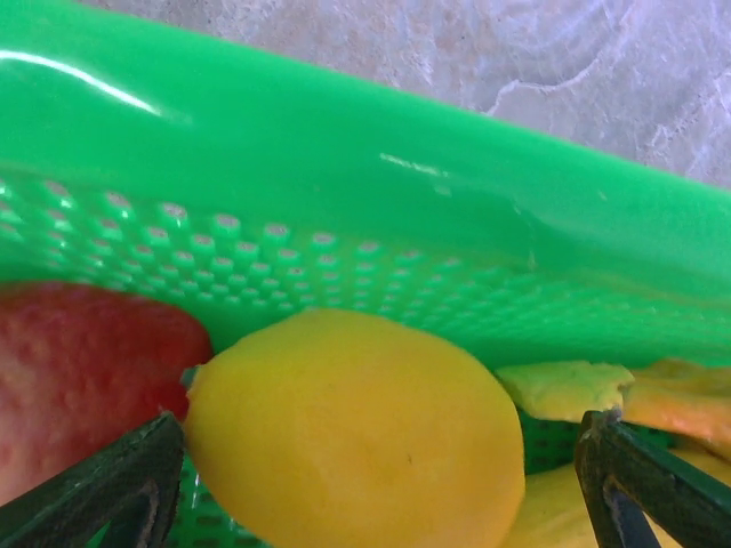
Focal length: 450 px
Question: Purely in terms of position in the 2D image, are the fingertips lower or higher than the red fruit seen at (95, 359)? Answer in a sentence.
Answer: The fingertips are lower in the 2D image.

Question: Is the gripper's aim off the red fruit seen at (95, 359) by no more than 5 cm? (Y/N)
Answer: N

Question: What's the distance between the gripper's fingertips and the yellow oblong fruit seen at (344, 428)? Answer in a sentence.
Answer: The yellow oblong fruit seen at (344, 428) sits 0.010 m from the gripper's fingertips.

